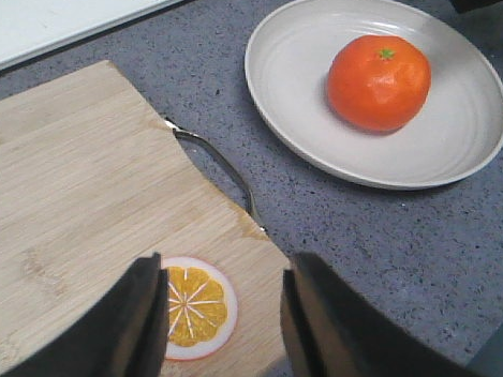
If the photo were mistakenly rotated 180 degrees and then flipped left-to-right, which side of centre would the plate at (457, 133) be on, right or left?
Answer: right
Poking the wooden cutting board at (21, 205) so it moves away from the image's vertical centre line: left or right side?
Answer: right
